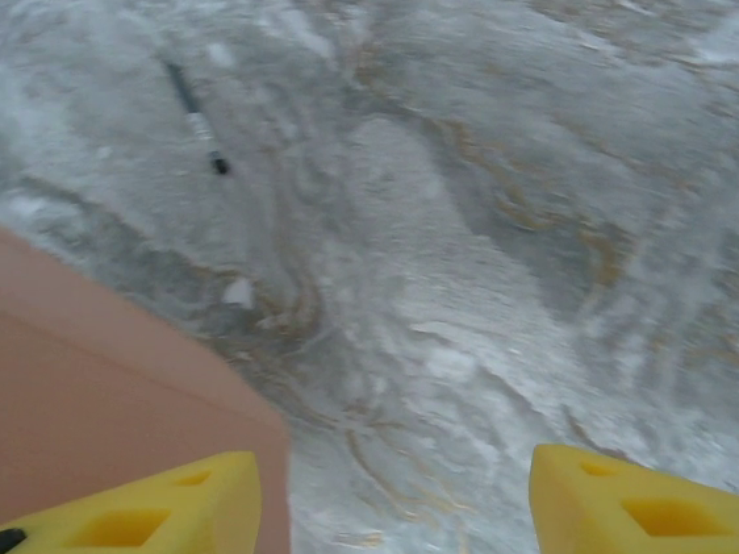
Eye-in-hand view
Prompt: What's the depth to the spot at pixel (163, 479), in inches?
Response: That's 3.1 inches.

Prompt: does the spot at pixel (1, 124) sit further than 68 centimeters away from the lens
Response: no

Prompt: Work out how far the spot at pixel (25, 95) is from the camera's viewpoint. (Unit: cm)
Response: It's roughly 45.0 centimeters from the lens.

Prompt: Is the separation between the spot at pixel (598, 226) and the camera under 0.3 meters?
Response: yes

